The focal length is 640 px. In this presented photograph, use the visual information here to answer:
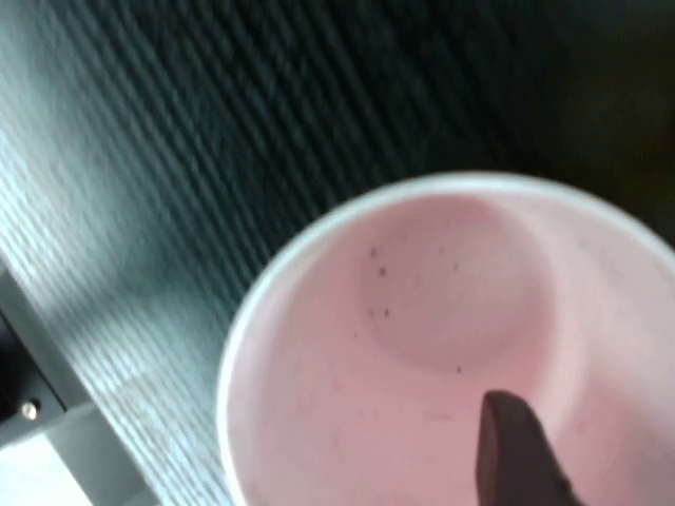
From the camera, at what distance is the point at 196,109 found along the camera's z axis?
0.176 m

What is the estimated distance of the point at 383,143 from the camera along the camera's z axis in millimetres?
171

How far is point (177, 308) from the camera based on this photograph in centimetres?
19.1

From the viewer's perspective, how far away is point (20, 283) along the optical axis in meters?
0.196

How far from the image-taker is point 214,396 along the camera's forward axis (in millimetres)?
196

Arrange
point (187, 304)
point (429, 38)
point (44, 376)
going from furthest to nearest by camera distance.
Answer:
point (44, 376), point (187, 304), point (429, 38)

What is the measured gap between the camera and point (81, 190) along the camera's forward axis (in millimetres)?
185

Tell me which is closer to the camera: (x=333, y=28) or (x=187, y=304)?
(x=333, y=28)

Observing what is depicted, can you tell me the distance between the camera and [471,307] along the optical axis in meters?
0.178

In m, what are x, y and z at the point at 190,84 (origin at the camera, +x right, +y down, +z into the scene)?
(-0.038, -0.048, 0.174)

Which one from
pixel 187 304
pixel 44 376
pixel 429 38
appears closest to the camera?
pixel 429 38

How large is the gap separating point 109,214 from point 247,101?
0.053 m

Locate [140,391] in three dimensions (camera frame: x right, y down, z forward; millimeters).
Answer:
(-58, 41, 198)

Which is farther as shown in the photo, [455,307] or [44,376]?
[44,376]

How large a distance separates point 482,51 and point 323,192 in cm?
5.5

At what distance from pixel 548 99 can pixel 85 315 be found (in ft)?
0.478

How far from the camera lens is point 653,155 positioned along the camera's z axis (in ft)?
0.537

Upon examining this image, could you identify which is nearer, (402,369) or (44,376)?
(402,369)

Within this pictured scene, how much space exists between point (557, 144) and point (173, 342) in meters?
0.122

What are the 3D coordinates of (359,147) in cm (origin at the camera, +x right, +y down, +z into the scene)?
(0.8, -3.1, 17.2)

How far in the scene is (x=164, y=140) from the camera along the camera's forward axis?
0.179 m

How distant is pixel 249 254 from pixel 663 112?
115 millimetres

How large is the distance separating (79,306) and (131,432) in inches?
1.71
